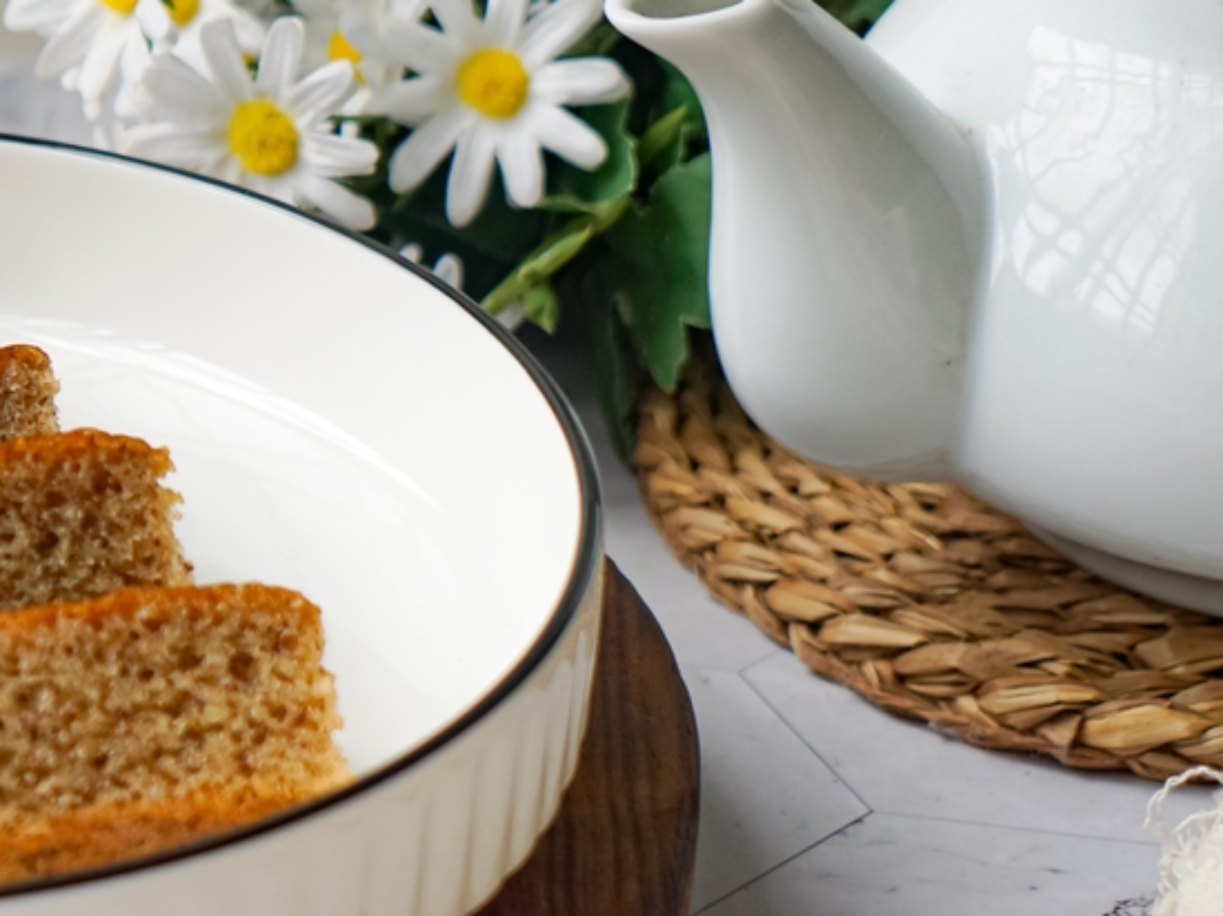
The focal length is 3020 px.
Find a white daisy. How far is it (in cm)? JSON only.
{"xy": [496, 87], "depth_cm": 54.5}
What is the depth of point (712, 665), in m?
0.511
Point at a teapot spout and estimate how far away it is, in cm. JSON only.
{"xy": [826, 221], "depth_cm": 45.6}
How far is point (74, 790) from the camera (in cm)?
40.8
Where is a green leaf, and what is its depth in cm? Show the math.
Location: (665, 267)
Edge pixels: (654, 381), (681, 163)
Size in pixels = √((681 - 654)² + (381 - 163)²) = 220 px
True size ≈ 4.1 cm
Depth = focal length × true size / size in pixels = 3020 × 4.1 / 220 = 56.3 cm
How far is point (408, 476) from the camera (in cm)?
50.3
